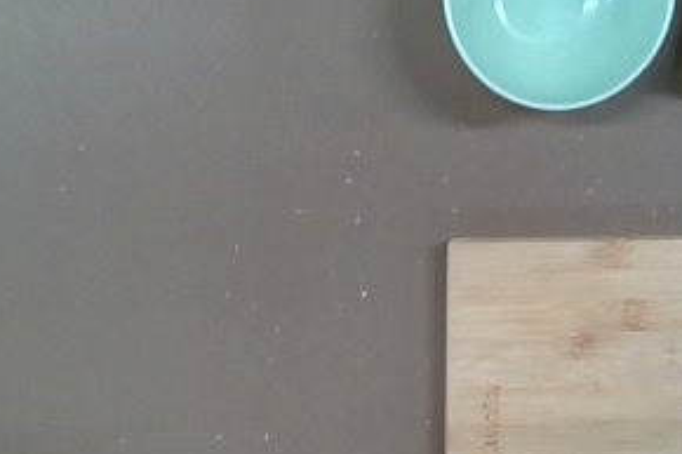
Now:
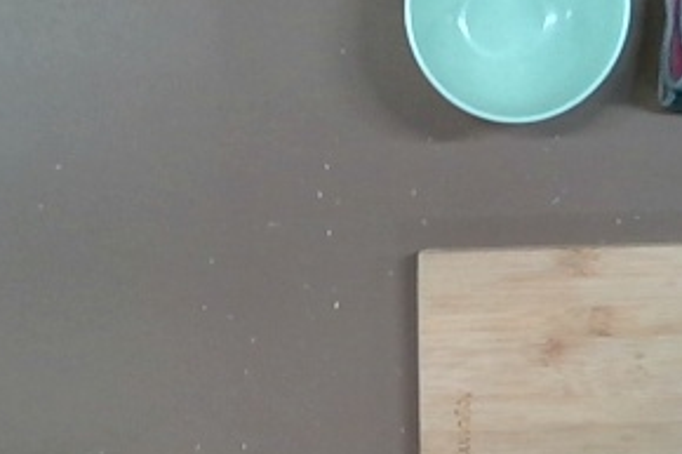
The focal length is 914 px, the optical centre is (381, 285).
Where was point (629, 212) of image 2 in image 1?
[664, 204]
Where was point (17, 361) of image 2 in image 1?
[36, 346]
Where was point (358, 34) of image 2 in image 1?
[391, 16]
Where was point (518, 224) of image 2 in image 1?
[551, 214]
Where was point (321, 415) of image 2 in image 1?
[345, 405]
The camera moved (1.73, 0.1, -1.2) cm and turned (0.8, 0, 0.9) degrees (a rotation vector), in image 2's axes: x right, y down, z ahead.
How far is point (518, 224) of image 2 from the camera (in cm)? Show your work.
Same point in image 1: (551, 214)
Lens distortion: small
Corrected for the turn = (551, 214) rotated by (-0.8, 0, -0.9) degrees = (550, 224)
Parallax in x = 550 - 518 = 32 px
Pixels from centre = 550 - 381 = 169 px
Depth = (focal length * move right - pixels from centre * move ahead) / parallax = (914 * 1.73 - 169 * (-1.2)) / 32 = (1581.22 - (-202.8)) / 32 = 1784.02 / 32 = 55.8 cm
